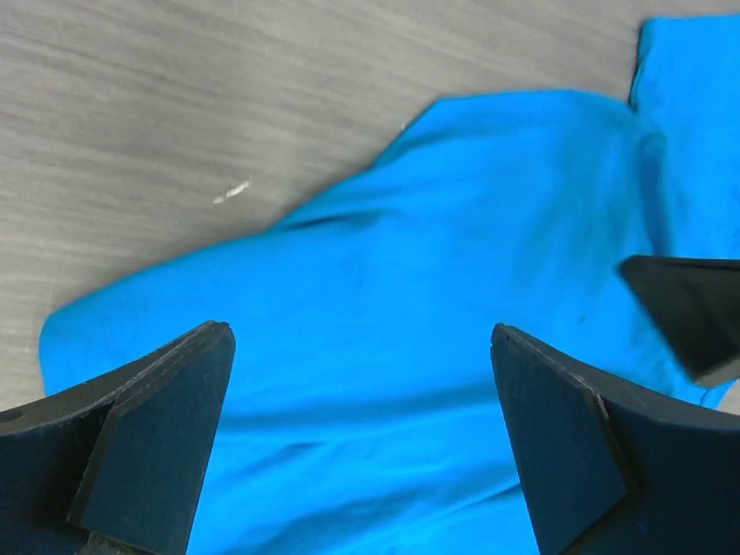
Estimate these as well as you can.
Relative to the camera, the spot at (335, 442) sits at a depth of 11.8 inches.
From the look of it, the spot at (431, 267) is 12.0 inches from the camera.
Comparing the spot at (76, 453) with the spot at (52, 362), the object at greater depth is the spot at (52, 362).
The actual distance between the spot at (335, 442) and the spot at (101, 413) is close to 9.4 inches.
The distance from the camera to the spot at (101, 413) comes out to 3.0 inches.
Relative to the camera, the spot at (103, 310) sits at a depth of 9.5 inches.
